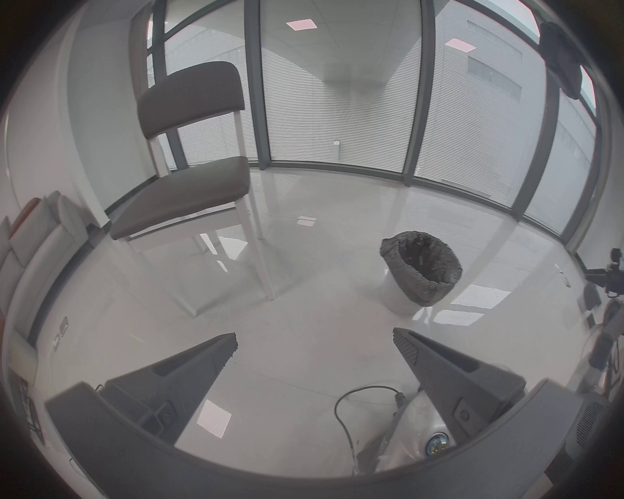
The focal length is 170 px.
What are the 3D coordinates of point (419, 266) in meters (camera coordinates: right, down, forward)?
(0.390, 0.055, 0.548)

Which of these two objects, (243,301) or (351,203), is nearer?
(243,301)

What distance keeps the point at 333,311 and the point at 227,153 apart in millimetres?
2118

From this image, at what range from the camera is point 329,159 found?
1563mm

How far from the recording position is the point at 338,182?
1.372 meters

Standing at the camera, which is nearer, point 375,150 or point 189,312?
point 189,312

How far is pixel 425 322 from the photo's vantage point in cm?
53.0

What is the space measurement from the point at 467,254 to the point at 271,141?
6.463ft

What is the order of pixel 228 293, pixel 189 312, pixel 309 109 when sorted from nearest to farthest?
pixel 189 312, pixel 228 293, pixel 309 109

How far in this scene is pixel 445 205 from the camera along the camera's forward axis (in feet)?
3.771

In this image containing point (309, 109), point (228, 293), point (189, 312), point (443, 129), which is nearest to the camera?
point (189, 312)

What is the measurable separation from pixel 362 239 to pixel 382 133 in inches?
44.82

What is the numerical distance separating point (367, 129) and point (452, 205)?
3.309 feet

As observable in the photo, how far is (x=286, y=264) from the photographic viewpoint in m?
0.739

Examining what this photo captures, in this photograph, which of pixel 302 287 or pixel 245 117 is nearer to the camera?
pixel 302 287

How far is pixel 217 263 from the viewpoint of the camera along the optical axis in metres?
0.744

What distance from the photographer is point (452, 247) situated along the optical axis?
2.637 feet

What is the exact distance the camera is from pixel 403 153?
1.302m

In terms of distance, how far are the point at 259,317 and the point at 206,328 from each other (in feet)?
0.692

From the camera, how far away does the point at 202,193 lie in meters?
0.309

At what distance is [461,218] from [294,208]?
4.145 ft

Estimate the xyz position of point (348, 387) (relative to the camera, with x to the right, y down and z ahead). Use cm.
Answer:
(10.8, 39.9, 40.3)

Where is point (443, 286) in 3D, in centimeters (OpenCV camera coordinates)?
(34.6, 9.2, 36.7)
